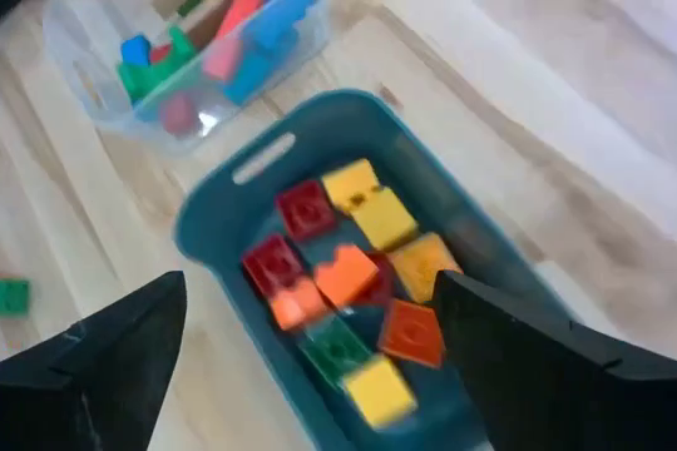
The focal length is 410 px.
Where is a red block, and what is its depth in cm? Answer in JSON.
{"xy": [304, 206], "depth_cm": 28.2}
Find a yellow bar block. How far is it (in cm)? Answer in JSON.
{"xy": [381, 217], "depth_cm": 25.6}
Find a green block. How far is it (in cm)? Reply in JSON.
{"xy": [3, 293], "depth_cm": 33.8}
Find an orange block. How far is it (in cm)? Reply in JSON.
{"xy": [346, 276], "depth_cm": 23.2}
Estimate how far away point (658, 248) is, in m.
0.239
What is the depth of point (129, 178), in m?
0.359
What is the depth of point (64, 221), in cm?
37.0
